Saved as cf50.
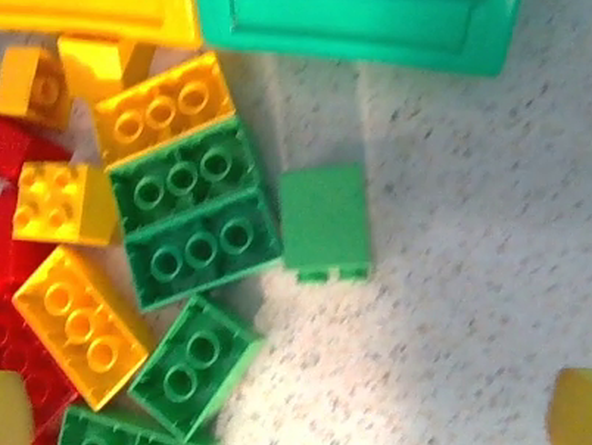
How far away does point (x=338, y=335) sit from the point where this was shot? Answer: Roughly 24 centimetres.
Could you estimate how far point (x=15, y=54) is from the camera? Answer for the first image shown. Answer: Roughly 26 centimetres.
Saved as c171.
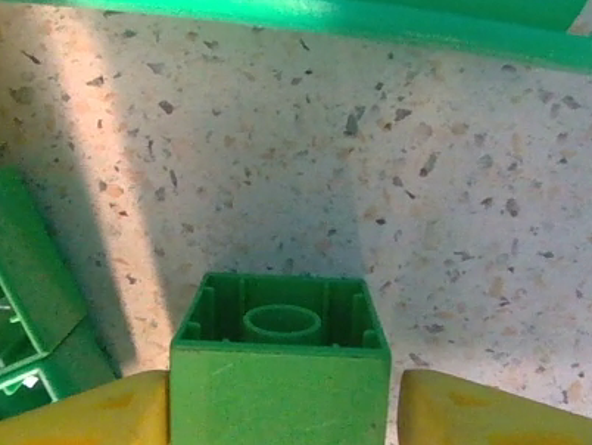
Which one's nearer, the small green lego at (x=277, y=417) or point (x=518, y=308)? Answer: The small green lego at (x=277, y=417).
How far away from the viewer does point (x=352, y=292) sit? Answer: Roughly 11 centimetres.
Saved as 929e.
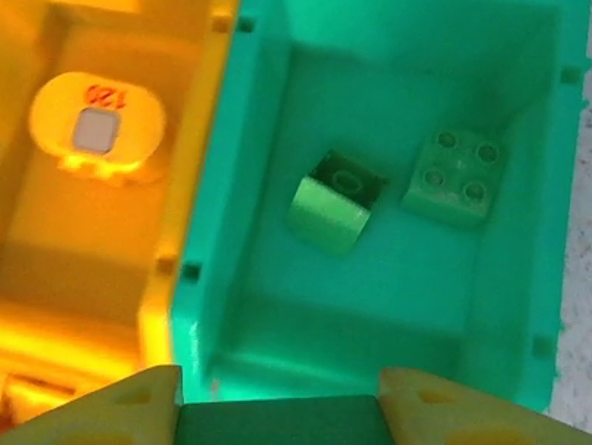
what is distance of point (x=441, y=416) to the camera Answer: Roughly 7 centimetres.
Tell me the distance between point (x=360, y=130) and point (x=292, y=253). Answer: Roughly 7 centimetres.
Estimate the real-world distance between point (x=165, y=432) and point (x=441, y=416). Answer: Roughly 3 centimetres.
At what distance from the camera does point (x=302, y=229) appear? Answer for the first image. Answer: Roughly 22 centimetres.
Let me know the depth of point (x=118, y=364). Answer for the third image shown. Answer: Roughly 22 centimetres.
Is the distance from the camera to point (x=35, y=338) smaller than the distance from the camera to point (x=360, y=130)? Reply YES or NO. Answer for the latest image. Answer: YES.
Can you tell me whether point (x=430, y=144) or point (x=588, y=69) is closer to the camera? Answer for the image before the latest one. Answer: Point (x=588, y=69).
